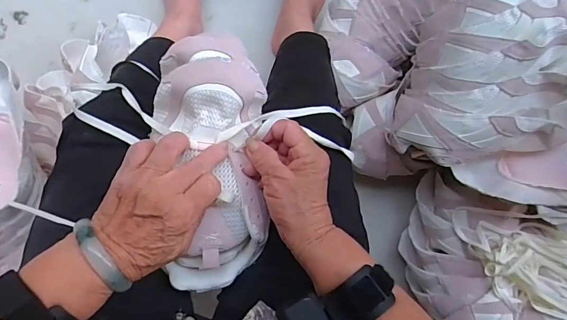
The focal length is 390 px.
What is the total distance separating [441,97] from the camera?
0.539 meters

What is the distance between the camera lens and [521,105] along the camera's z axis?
537mm

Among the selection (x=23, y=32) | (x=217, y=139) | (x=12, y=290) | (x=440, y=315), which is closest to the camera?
(x=12, y=290)

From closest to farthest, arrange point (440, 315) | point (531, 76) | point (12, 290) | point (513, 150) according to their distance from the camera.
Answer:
point (12, 290)
point (531, 76)
point (513, 150)
point (440, 315)

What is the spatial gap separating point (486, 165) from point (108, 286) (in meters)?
0.567

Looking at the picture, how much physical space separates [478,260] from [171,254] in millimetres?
506

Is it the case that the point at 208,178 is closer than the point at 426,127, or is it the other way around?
the point at 208,178

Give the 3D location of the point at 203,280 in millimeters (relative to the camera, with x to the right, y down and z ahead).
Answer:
(-81, 122, 394)

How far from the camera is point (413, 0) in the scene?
0.635 metres

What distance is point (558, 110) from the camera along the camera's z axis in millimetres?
590

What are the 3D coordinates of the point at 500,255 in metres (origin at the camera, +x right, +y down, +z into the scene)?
(0.333, 0.146, 0.595)

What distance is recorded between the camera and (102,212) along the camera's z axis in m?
0.313

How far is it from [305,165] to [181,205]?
0.355 ft

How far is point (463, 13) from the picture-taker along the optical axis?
53.2 centimetres

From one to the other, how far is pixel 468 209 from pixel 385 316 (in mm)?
415

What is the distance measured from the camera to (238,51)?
0.409 meters

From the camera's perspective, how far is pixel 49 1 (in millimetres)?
730

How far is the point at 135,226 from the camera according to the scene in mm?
301

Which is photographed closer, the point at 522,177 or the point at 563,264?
the point at 522,177

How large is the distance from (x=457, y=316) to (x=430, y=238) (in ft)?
0.426

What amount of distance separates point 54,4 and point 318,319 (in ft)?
2.476

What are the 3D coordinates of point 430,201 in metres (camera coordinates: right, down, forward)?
(0.266, 0.074, 0.701)

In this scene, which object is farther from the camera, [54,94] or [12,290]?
[54,94]
